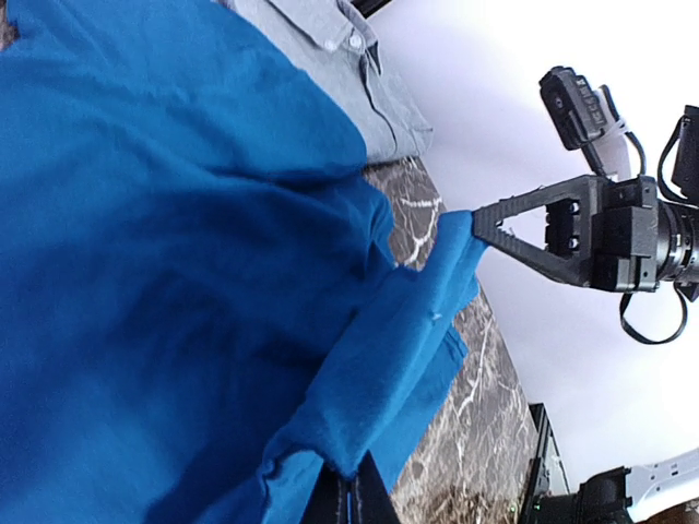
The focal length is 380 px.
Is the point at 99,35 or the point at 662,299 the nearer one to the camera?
the point at 99,35

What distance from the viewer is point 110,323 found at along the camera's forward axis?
0.136 m

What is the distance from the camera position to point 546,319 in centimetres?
52.1

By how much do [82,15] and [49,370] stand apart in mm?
194

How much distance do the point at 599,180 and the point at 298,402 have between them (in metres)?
0.218

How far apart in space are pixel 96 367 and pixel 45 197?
7.6 cm

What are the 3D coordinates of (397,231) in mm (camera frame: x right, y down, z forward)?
(54, -30, 352)

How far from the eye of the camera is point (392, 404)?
0.328ft

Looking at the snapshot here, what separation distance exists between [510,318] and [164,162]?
0.543 metres

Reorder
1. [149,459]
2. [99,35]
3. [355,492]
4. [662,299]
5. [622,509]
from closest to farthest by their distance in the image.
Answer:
[355,492], [149,459], [99,35], [622,509], [662,299]

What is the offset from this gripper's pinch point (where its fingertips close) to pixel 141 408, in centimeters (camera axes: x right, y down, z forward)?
(-8.6, 0.7, 4.2)

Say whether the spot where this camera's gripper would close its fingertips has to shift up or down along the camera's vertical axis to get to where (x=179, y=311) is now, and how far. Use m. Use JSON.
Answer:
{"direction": "up", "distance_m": 0.032}

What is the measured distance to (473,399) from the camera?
36.4 cm

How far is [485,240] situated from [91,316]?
0.206m

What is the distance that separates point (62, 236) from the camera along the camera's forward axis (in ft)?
0.421

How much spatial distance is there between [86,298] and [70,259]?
18 mm

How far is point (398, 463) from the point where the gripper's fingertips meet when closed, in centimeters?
17.2

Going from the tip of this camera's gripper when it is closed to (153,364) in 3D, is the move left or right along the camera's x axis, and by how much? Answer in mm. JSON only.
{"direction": "left", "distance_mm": 83}

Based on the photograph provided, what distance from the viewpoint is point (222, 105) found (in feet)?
0.664

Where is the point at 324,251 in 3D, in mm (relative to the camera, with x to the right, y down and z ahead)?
(-10, -8, 245)

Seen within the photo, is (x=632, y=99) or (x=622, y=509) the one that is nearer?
(x=622, y=509)

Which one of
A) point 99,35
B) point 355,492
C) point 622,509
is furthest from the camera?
point 622,509

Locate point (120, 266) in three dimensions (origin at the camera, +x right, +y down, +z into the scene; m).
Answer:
(-0.096, 0.002, 0.146)

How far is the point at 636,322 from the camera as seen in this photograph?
443 millimetres

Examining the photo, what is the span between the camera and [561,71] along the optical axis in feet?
0.619

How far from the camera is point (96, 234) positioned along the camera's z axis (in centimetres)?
14.1

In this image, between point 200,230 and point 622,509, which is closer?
point 200,230
